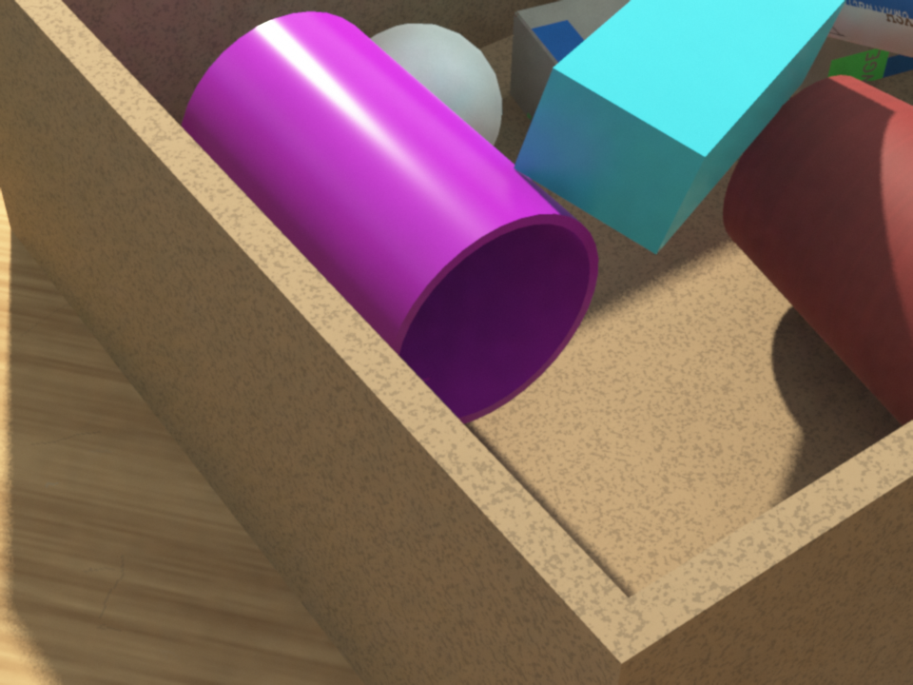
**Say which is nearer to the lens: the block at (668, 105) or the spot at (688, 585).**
the spot at (688, 585)

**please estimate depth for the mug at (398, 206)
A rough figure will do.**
39 centimeters

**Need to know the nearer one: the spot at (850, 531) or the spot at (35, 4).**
the spot at (850, 531)

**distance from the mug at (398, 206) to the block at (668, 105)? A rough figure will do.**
7 centimeters

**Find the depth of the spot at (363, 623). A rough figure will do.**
39 centimeters

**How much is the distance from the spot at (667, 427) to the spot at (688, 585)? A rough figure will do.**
18 centimeters

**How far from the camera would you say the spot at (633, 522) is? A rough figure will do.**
44 centimeters

